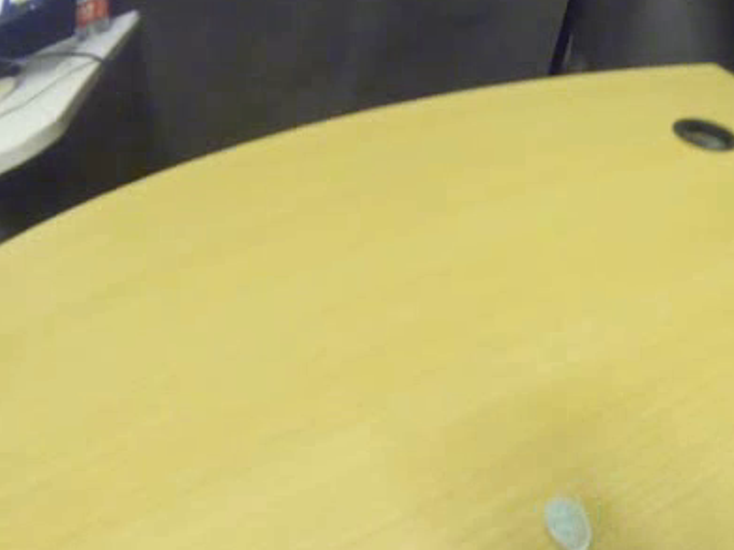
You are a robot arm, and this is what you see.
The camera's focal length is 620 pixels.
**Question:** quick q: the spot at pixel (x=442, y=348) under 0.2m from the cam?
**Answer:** No.

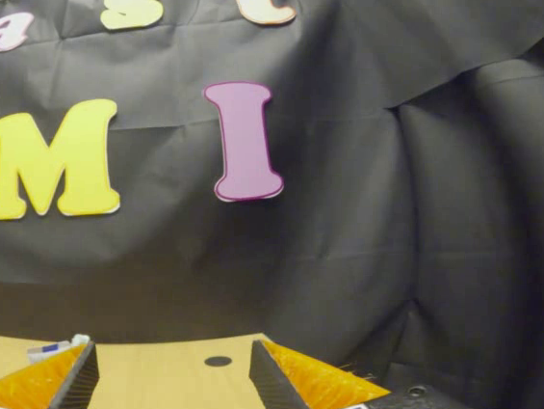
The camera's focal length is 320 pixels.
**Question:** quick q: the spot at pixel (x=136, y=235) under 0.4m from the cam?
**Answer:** No.

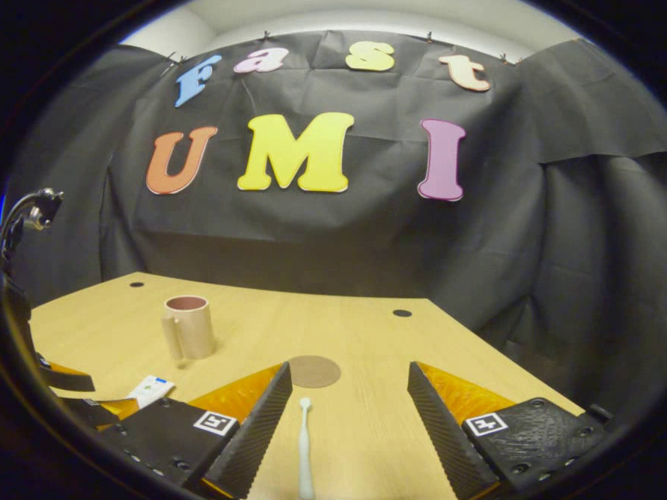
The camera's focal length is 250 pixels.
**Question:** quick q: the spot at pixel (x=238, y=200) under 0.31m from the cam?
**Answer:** No.

